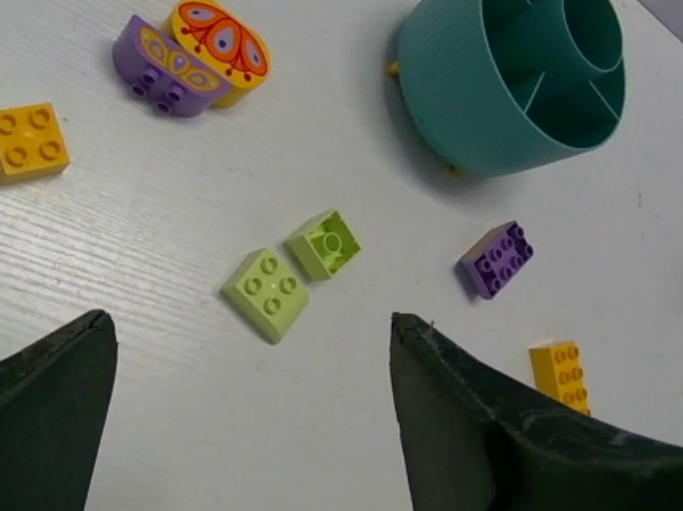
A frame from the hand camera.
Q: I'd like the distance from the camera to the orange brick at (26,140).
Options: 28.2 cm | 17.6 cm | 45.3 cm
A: 28.2 cm
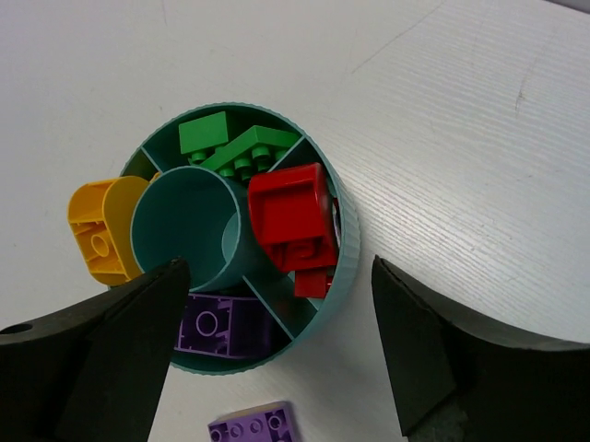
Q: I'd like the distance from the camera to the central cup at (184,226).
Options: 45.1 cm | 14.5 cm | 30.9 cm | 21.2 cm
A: 21.2 cm
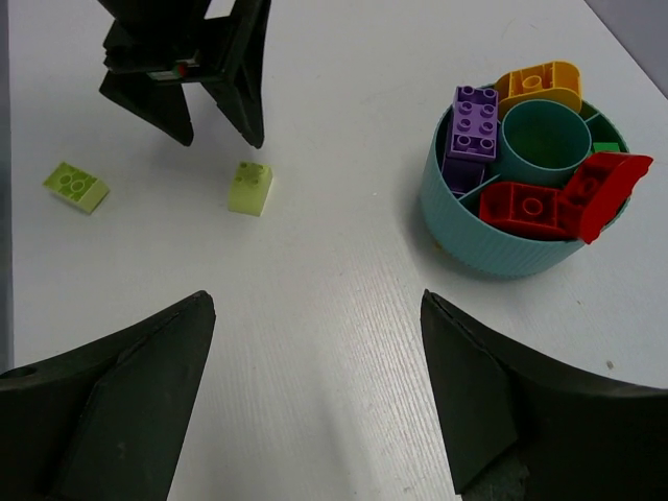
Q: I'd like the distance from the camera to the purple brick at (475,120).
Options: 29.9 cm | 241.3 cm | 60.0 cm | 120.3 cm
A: 29.9 cm
